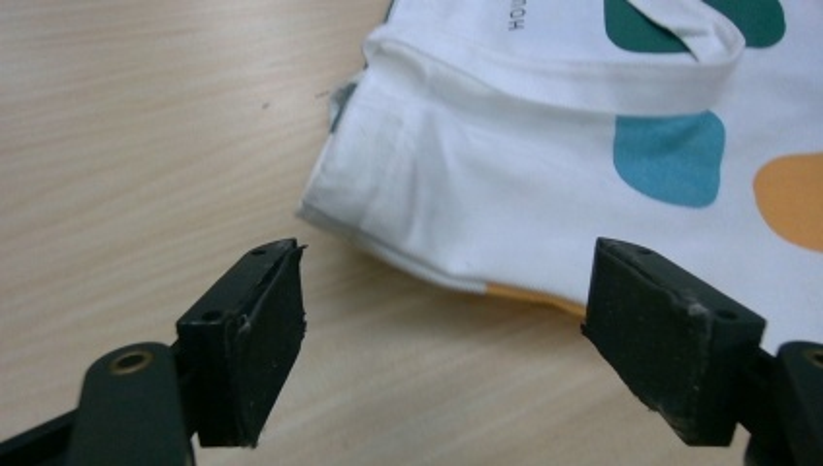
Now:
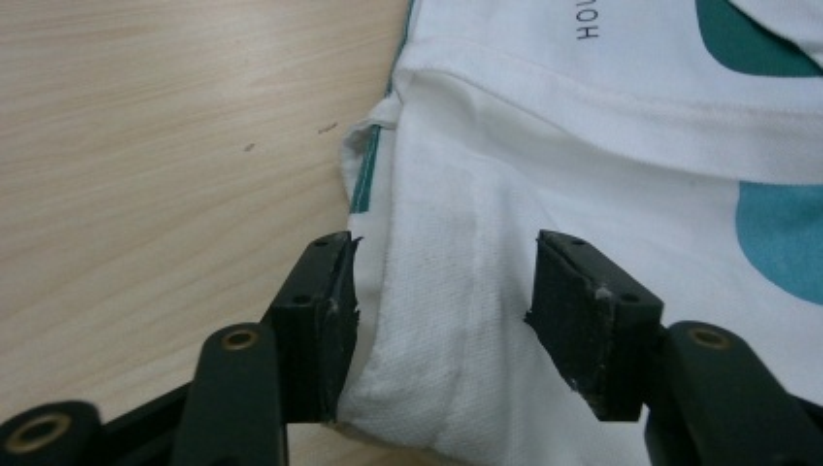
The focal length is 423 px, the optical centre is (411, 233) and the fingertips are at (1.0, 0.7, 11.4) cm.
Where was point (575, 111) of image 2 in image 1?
[488, 69]
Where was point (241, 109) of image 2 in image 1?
[260, 82]
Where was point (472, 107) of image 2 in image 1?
[421, 71]
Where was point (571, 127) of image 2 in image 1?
[484, 80]
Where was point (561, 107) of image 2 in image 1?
[478, 66]
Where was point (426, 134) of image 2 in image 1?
[380, 85]
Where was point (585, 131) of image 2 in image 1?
[494, 82]
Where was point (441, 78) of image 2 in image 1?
[398, 49]
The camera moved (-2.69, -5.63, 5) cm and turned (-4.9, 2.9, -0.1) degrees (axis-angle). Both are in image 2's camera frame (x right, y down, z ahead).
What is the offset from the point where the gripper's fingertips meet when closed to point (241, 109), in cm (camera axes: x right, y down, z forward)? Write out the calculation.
Same point in image 1: (260, 82)
Lens distortion: small
Corrected for the turn = (260, 82) rotated by (4.9, -2.9, 0.1) degrees = (230, 36)
Shift in y = 36 - 109 = -73 px
Pixels from centre = 36 - 233 = -197 px
Depth = (focal length * move down - pixels from centre * move ahead) / shift = (423 * (-5.63) - (-197) * 5) / (-73) = (-2381.49 - (-985)) / (-73) = -1396.49 / (-73) = 19.1 cm
Right of the camera = (x - centre x) * depth / focal length = (241 - 411) * 19.1 / 423 = -7.7 cm
Down from the camera = (y - centre y) * depth / focal length = (109 - 233) * 19.1 / 423 = -5.6 cm
From the fingertips = (right, down, depth) - fingertips = (-7.7, -5.6, 19.1) - (1.0, 0.7, 11.4) = (-8.7, -6.3, 7.7) cm
Between the fingers? no
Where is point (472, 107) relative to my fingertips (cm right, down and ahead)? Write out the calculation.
Same point in image 1: (421, 71)
Lens distortion: small
Corrected for the turn = (421, 71) rotated by (4.9, -2.9, 0.1) degrees = (400, 28)
Shift in y = 28 - 107 = -79 px
Pixels from centre = 28 - 233 = -205 px
Depth = (focal length * move down - pixels from centre * move ahead) / shift = (423 * (-5.63) - (-205) * 5) / (-79) = (-2381.49 - (-1025)) / (-79) = -1356.49 / (-79) = 17.2 cm
Right of the camera = (x - centre x) * depth / focal length = (472 - 411) * 17.2 / 423 = 2.5 cm
Down from the camera = (y - centre y) * depth / focal length = (107 - 233) * 17.2 / 423 = -5.1 cm
From the fingertips = (right, down, depth) - fingertips = (2.5, -5.1, 17.2) - (1.0, 0.7, 11.4) = (1.5, -5.8, 5.8) cm
Between the fingers? no
